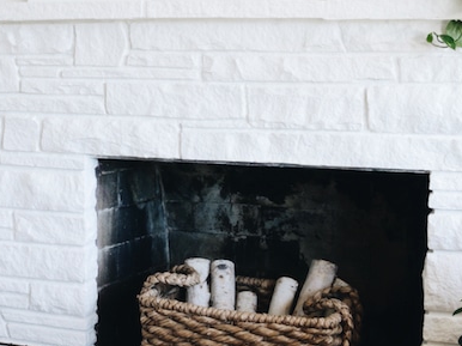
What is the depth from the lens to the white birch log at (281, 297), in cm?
252.7
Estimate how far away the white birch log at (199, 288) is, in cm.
254.5
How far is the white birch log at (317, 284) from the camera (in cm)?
252.7
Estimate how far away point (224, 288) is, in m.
2.57
